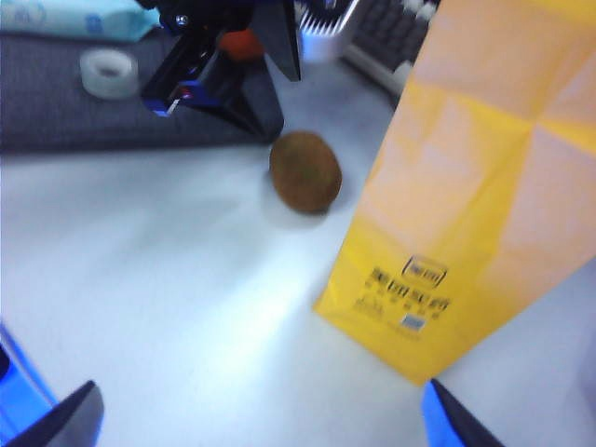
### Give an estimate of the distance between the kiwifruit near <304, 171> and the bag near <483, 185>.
0.185m

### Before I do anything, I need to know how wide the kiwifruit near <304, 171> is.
0.061m

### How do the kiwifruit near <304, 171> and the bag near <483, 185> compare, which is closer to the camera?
The bag

